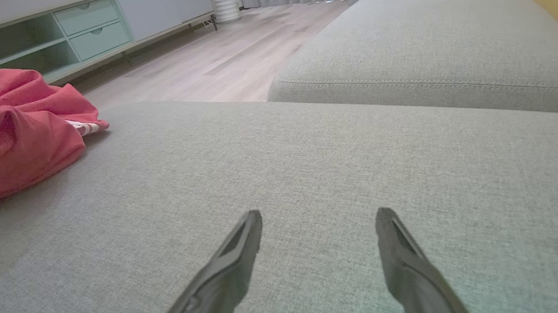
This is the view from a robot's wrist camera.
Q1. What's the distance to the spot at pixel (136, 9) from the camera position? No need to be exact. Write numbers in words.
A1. two hundred thirty centimetres

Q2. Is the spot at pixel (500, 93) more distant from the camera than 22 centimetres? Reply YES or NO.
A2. YES

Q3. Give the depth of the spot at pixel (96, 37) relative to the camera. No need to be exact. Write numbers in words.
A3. two hundred eight centimetres

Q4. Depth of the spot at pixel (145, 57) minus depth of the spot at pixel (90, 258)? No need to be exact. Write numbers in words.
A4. two hundred forty-three centimetres

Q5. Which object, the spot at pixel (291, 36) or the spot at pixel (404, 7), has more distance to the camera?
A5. the spot at pixel (291, 36)

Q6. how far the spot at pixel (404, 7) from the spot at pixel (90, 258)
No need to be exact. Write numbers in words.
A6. seventy-nine centimetres

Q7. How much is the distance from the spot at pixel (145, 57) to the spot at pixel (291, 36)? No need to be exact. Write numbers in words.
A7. one hundred twenty-six centimetres

